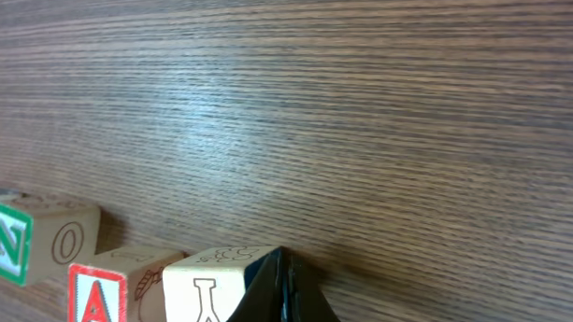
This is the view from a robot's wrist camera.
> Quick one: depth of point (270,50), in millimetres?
116 millimetres
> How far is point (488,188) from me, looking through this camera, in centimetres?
9.1 centimetres
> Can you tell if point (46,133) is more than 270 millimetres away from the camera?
nope
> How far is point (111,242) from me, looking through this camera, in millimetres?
145 millimetres
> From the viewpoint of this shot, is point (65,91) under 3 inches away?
nope
